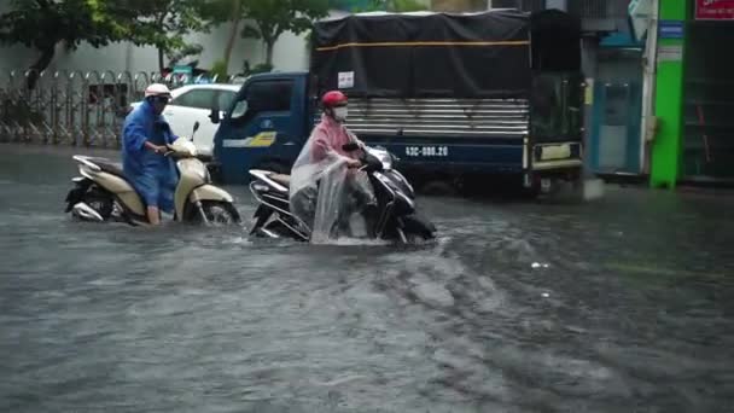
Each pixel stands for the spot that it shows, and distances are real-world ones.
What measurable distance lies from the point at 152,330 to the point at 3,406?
194 centimetres

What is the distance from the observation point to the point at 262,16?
48500 mm

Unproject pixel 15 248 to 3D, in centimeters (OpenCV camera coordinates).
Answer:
(-311, 37, 1170)

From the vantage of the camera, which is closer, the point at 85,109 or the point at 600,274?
the point at 600,274

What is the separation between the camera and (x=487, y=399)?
6.03 metres

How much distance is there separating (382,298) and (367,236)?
3364mm

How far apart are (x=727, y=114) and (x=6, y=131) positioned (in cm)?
1922

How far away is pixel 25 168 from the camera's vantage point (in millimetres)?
23484

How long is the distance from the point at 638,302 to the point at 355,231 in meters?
3.69

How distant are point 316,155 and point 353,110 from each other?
7.83 metres

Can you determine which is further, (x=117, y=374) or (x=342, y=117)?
(x=342, y=117)

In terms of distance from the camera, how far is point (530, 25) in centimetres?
1870

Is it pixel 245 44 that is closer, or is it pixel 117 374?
pixel 117 374

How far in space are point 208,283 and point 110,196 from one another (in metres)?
4.30

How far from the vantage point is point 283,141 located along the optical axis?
19578 millimetres

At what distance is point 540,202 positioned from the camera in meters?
19.4

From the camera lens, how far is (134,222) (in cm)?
1341

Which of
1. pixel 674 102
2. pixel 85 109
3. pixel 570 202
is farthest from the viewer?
pixel 85 109

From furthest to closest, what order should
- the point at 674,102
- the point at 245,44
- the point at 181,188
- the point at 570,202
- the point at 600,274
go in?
the point at 245,44, the point at 674,102, the point at 570,202, the point at 181,188, the point at 600,274

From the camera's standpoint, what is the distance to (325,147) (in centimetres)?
1208

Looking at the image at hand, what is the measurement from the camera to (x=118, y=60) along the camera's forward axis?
1679 inches

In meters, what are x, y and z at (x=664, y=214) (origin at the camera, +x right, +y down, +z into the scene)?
(3.96, 0.10, 17.62)

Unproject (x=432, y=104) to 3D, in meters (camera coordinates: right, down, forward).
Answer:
(0.96, -1.48, 19.22)
